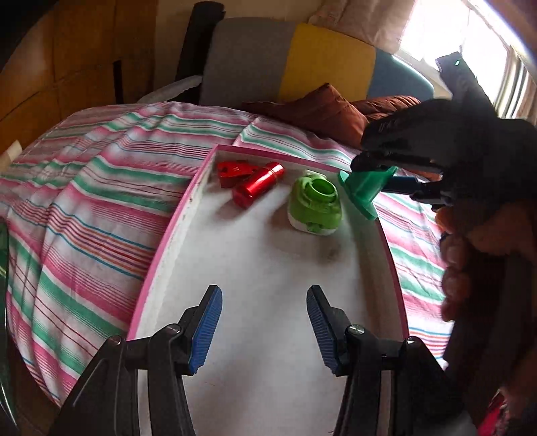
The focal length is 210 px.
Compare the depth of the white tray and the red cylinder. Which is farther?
Between the white tray and the red cylinder, the object deeper in the scene is the red cylinder.
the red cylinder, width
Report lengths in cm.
The red cylinder measures 2.3 cm across.
